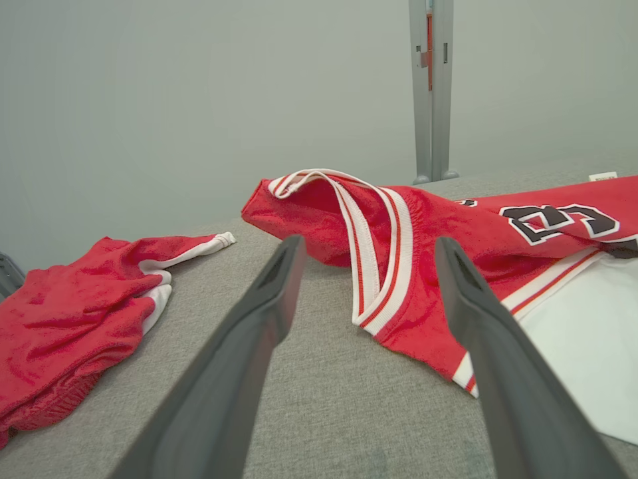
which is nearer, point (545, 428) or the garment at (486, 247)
Point (545, 428)
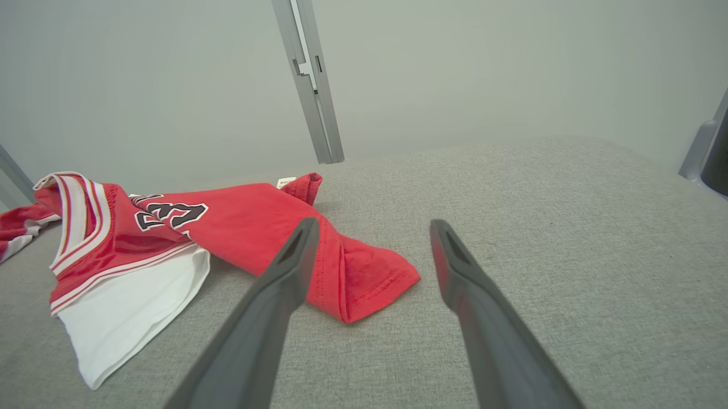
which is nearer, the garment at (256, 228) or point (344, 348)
Point (344, 348)
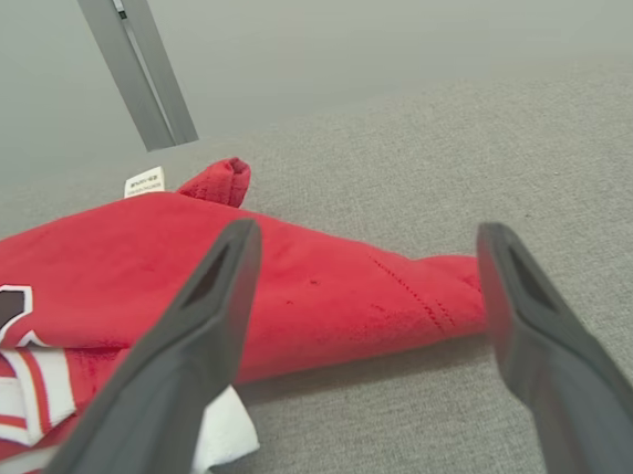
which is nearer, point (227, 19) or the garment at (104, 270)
The garment at (104, 270)
